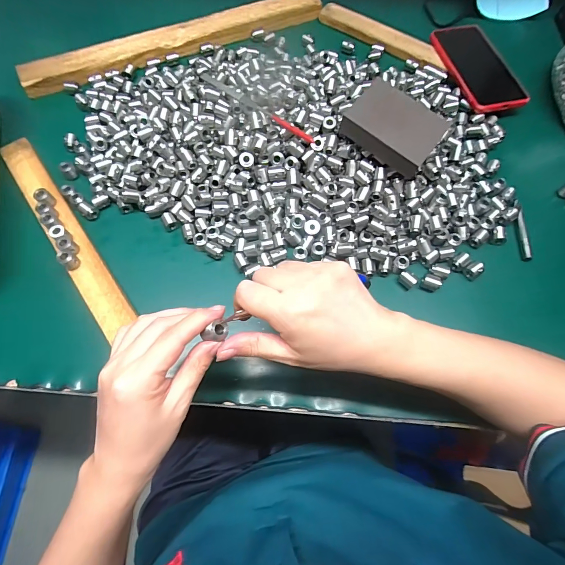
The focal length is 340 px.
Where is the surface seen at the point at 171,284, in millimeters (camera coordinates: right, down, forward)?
(-123, 2, 379)

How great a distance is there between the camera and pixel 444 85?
0.477 metres

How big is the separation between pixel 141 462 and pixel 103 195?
308mm

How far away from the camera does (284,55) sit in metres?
0.499

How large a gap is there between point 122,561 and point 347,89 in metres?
0.535

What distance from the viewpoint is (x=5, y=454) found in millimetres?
863

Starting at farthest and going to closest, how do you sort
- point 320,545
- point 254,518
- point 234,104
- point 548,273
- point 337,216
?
point 548,273 > point 234,104 > point 337,216 > point 254,518 > point 320,545

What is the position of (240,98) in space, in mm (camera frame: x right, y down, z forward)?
(-51, -222, 410)

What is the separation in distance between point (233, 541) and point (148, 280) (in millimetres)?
260

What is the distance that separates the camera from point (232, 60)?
0.494 meters

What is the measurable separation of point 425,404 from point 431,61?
18.65 inches

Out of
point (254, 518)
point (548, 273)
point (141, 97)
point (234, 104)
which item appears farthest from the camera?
point (548, 273)

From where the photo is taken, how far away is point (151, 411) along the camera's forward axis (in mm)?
221

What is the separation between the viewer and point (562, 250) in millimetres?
484

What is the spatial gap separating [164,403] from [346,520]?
145 millimetres

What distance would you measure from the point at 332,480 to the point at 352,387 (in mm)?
127

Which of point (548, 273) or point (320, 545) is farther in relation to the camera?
point (548, 273)

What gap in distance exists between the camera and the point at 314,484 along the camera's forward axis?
0.256 m

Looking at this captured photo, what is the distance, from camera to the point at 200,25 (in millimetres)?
509

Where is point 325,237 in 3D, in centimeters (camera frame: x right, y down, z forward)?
(4.7, -5.0, 37.3)

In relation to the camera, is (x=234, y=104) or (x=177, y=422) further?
(x=234, y=104)

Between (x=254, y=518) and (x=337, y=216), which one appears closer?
(x=254, y=518)

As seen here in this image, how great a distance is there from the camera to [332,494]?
0.247 m
